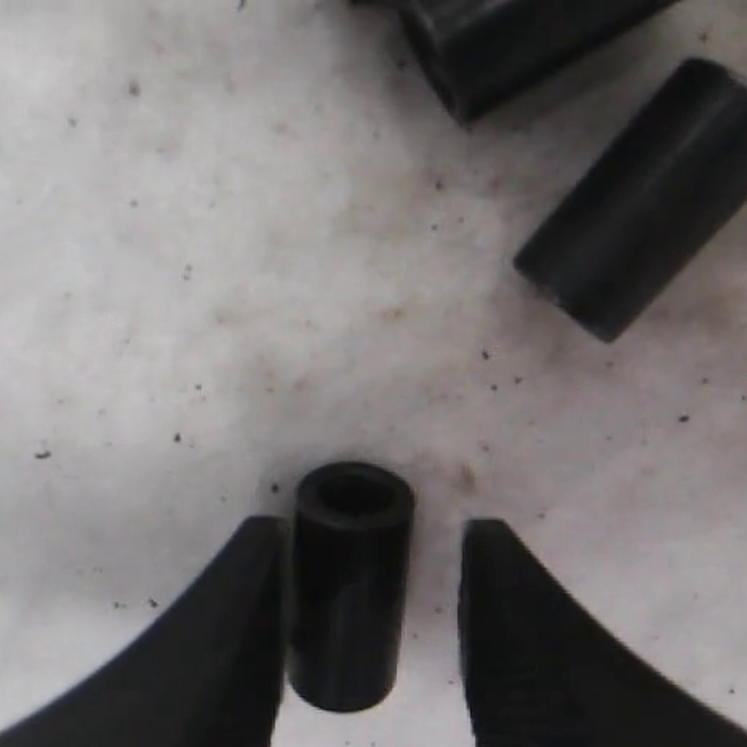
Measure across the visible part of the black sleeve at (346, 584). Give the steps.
Physical size ≈ 3.7 cm
Edges: (333, 710), (359, 462)
Size in pixels = √((359 - 333)² + (710 - 462)²) = 249 px
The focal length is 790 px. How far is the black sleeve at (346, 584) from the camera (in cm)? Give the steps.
Distance from the camera = focal length · physical size / size in pixels = 790 · 3.7 / 249 = 11.7 cm
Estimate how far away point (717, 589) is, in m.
0.143
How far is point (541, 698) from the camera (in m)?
0.074
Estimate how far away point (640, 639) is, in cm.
14.5
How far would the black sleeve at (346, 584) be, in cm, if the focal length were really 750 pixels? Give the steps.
Distance from the camera = focal length · physical size / size in pixels = 750 · 3.7 / 249 = 11.1 cm
